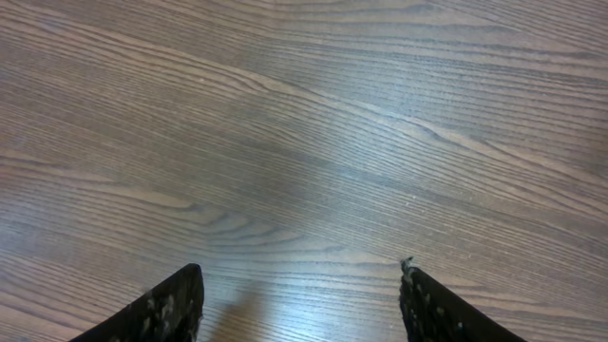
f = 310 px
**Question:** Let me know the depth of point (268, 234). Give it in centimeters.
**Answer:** 36.3 cm

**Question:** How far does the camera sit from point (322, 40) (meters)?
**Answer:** 0.335 m

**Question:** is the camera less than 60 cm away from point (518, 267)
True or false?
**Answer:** True

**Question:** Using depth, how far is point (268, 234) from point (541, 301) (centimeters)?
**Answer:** 33.7 cm

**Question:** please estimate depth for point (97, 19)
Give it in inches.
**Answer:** 13.3 in

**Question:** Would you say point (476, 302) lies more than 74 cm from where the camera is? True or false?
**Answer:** False

